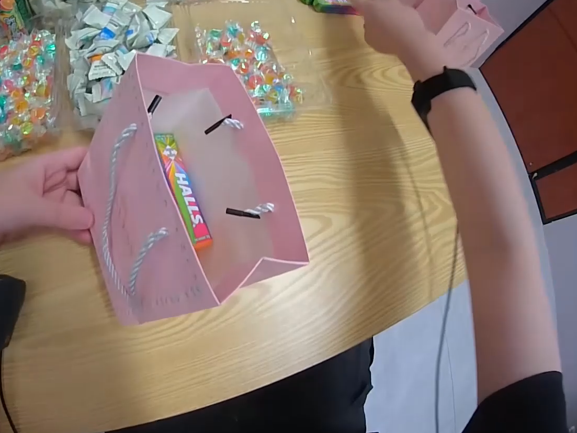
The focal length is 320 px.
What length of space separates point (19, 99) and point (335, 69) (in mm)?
377

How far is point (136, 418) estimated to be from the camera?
0.228m

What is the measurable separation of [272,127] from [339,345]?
0.793ft

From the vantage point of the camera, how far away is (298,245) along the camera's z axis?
0.604 ft

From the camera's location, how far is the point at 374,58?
1.429ft

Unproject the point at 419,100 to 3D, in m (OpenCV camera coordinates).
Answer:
(0.142, -0.120, 0.306)

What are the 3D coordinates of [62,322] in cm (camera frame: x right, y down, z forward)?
(-19.4, 9.5, 22.1)

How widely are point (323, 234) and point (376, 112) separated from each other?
19.0 cm

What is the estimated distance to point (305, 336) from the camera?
0.301 meters

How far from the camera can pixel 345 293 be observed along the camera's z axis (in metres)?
0.326

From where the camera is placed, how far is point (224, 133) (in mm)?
215

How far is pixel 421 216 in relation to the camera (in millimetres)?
384

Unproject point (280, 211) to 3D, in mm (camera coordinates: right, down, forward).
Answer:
(-5, -3, 193)

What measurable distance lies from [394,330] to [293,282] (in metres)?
0.287

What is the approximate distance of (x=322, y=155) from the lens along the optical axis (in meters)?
0.349

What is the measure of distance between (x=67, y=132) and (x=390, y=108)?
1.301 feet

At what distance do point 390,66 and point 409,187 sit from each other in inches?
7.66

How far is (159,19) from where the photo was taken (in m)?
0.267
